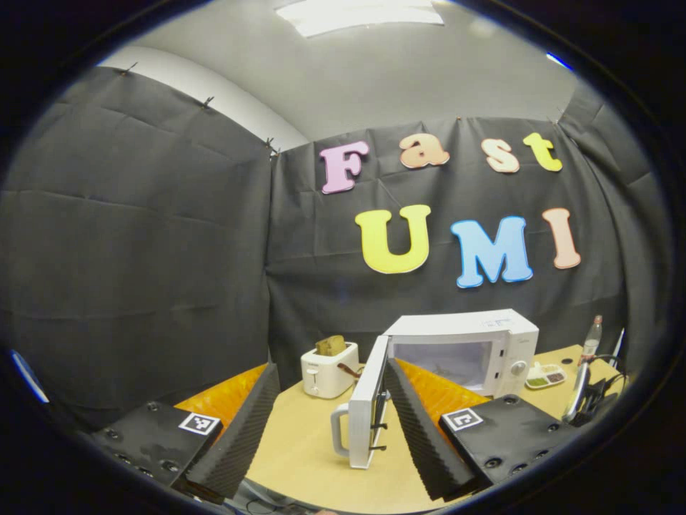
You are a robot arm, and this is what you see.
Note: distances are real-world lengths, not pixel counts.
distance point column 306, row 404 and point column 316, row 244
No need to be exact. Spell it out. eighty-two centimetres
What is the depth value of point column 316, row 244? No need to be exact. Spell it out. one hundred fourteen centimetres
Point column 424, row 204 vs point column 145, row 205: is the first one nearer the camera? nope
